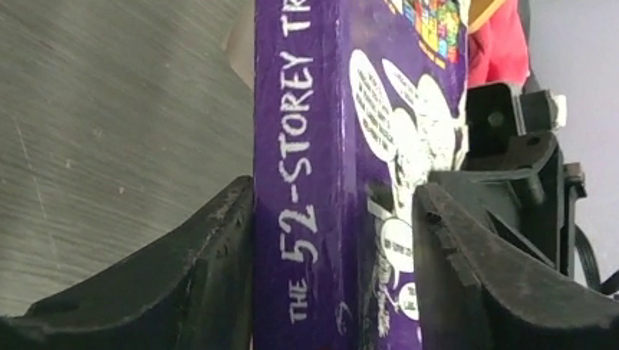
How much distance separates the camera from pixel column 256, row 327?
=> 127 mm
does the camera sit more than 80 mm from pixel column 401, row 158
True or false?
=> true
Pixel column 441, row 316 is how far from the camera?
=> 102 mm
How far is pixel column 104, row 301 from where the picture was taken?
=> 78 mm
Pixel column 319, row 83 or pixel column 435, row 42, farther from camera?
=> pixel column 435, row 42
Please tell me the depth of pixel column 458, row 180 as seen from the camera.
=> 218 mm
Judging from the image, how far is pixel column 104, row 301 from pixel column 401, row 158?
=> 111 mm
